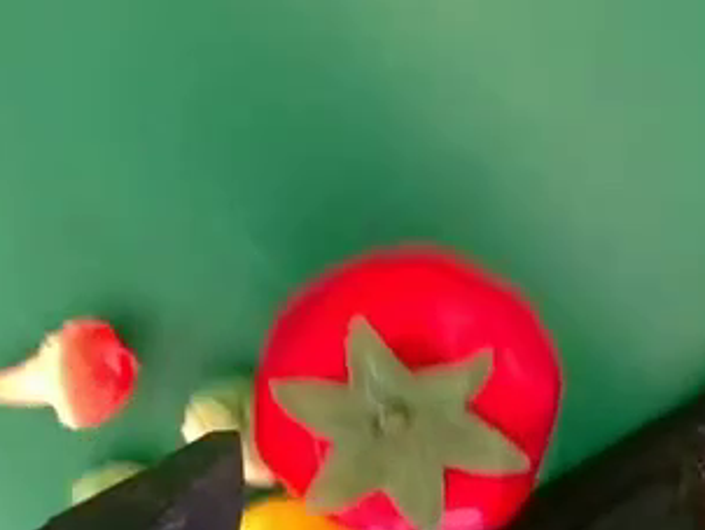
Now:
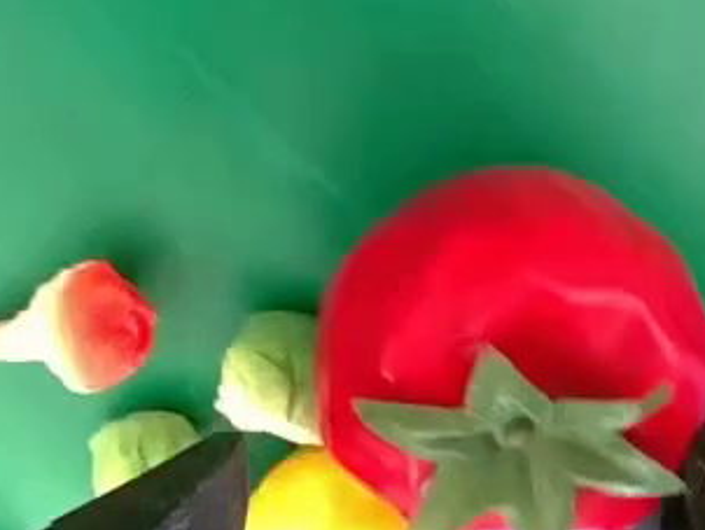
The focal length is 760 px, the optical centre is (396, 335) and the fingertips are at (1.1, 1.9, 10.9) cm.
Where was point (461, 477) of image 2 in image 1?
[350, 453]
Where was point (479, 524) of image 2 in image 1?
[370, 502]
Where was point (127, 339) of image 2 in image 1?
[113, 382]
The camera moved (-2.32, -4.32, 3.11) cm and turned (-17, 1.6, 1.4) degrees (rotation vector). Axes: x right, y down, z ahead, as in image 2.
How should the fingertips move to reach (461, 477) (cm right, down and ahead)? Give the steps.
In image 1: (350, 453)
Lens distortion: small
Without the rotation = (350, 453) rotated by (17, -1.6, -1.4) degrees = (329, 227)
Shift in y = 227 - 477 = -250 px
Pixels from centre = 227 - 335 = -108 px
Depth = (focal length * move down - pixels from centre * move ahead) / shift = (760 * (-4.32) - (-108) * 3.11) / (-250) = (-3283.2 - (-335.88)) / (-250) = -2947.32 / (-250) = 11.8 cm
Right of the camera = (x - centre x) * depth / focal length = (461 - 396) * 11.8 / 760 = 1.0 cm
Down from the camera = (y - centre y) * depth / focal length = (477 - 335) * 11.8 / 760 = 2.2 cm
From the fingertips = (right, down, depth) - fingertips = (1.0, 2.2, 11.8) - (1.1, 1.9, 10.9) = (-0.1, 0.3, 0.9) cm
If I closed now, would that point be between the fingertips? maybe
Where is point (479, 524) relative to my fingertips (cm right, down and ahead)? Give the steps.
In image 1: (370, 502)
Lens distortion: small
Without the rotation = (370, 502) rotated by (17, -1.6, -1.4) degrees = (351, 275)
Shift in y = 275 - 524 = -249 px
Pixels from centre = 275 - 335 = -60 px
Depth = (focal length * move down - pixels from centre * move ahead) / shift = (760 * (-4.32) - (-60) * 3.11) / (-249) = (-3283.2 - (-186.6)) / (-249) = -3096.6 / (-249) = 12.4 cm
Right of the camera = (x - centre x) * depth / focal length = (479 - 396) * 12.4 / 760 = 1.4 cm
Down from the camera = (y - centre y) * depth / focal length = (524 - 335) * 12.4 / 760 = 3.1 cm
From the fingertips = (right, down, depth) - fingertips = (1.4, 3.1, 12.4) - (1.1, 1.9, 10.9) = (0.3, 1.2, 1.5) cm
If I closed now, would that point be between the fingertips? maybe
